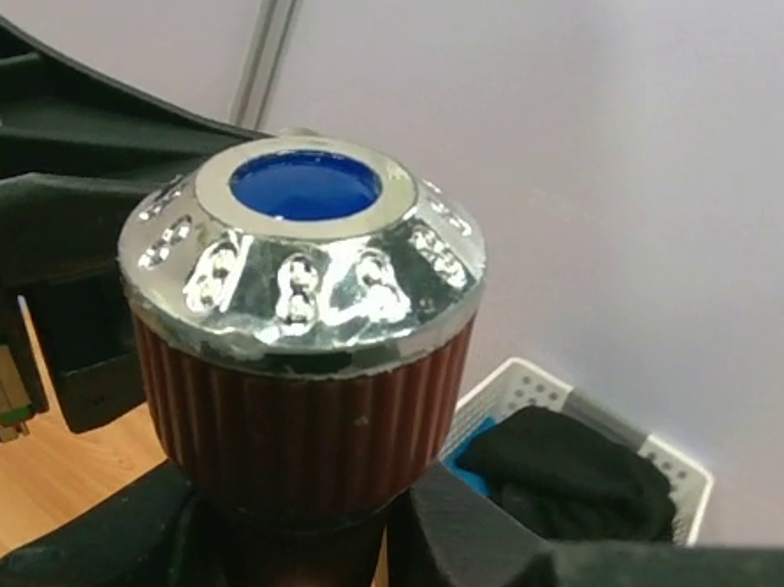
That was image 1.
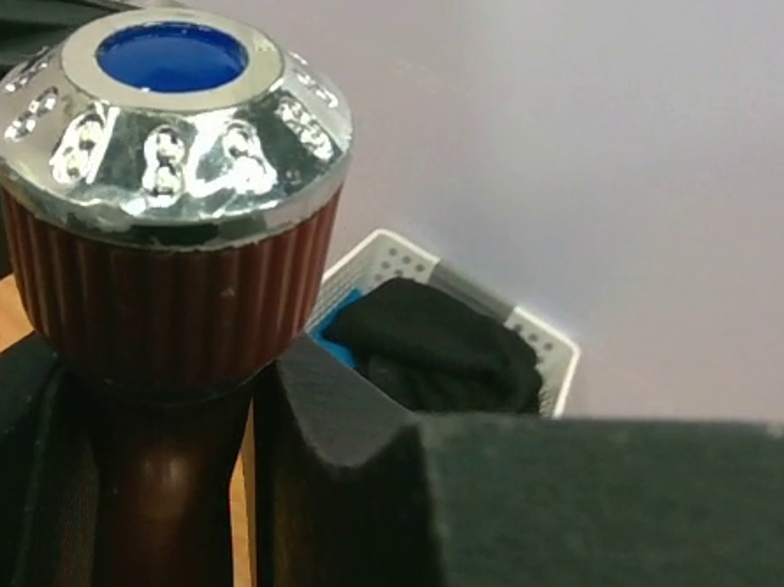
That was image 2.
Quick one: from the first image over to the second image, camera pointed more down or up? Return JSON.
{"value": "down"}

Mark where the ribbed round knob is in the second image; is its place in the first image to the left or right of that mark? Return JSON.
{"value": "right"}

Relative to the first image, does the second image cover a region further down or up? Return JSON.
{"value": "down"}

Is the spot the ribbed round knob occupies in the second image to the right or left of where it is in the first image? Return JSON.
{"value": "left"}

